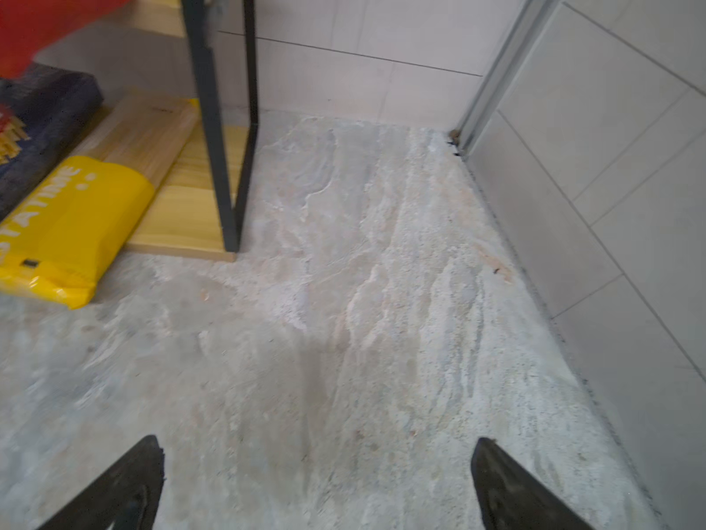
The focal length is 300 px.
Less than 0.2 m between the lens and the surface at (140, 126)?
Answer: no
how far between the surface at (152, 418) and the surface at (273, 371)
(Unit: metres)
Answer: about 0.088 m
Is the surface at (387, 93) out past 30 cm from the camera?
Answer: yes
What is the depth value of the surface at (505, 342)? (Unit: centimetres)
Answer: about 30.0 cm
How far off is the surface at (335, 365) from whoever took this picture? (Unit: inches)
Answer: about 9.6 in
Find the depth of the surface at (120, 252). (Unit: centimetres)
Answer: about 25.1 cm
